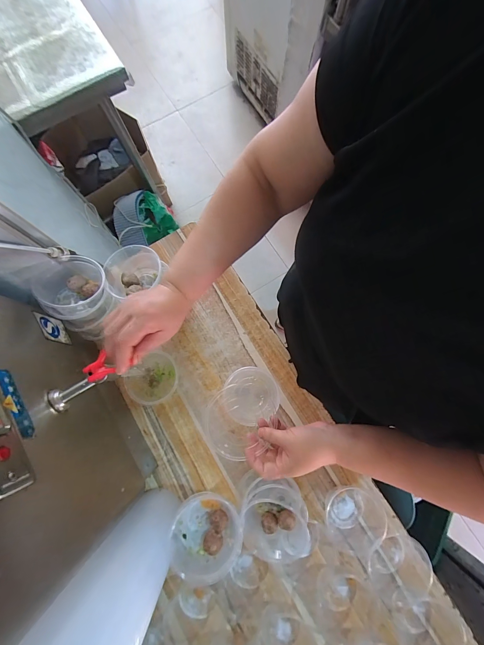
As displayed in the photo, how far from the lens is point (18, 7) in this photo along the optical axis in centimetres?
76.0

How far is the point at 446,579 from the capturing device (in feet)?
2.515

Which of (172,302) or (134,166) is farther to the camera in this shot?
(134,166)

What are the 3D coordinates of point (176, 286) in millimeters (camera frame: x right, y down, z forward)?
(-90, -50, 376)

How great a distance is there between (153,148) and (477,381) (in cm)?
200.0

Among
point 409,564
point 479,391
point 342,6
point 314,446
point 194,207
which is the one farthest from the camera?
point 194,207

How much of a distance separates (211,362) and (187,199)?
1234 mm

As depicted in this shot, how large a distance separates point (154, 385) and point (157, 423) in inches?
3.77

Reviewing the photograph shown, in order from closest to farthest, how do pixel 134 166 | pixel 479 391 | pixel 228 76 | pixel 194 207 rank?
pixel 479 391, pixel 134 166, pixel 194 207, pixel 228 76

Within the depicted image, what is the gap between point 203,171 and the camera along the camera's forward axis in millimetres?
1652

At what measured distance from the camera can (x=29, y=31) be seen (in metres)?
0.740

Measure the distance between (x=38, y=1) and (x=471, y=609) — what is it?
6.462 ft

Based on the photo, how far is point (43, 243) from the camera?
48.0 centimetres

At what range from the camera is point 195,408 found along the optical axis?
592mm

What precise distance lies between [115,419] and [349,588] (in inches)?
21.54

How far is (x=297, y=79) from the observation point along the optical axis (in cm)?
96.8

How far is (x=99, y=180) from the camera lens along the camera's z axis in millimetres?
1275

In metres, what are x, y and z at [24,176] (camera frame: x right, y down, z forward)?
(-0.615, -0.411, 0.775)

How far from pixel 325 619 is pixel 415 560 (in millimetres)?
204

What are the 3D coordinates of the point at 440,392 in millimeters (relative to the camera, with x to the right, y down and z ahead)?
(245, 86, 338)

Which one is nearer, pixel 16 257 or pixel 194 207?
pixel 16 257

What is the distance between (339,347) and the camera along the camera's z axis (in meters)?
0.390

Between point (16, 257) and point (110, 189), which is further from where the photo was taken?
point (110, 189)
